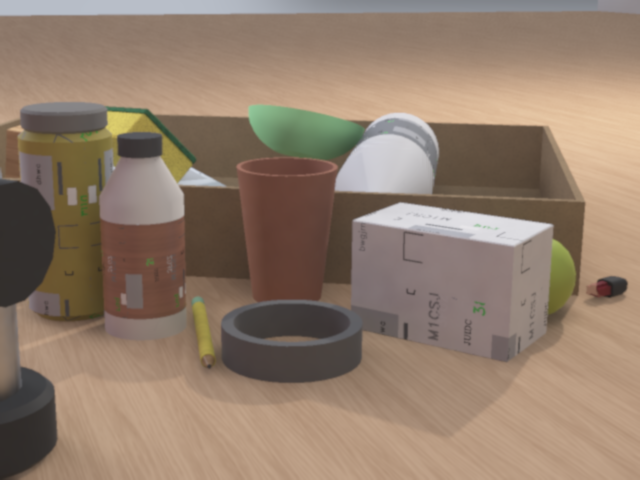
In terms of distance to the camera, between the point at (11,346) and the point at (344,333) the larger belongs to the point at (344,333).
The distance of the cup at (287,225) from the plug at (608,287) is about 25.4 centimeters.
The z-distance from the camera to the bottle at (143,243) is 69.6 centimeters.
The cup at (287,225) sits 76.1 centimeters from the camera.
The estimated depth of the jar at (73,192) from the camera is 72.0 centimeters.
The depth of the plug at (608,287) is 80.8 centimeters.
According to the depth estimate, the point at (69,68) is 253.5 centimeters from the camera.
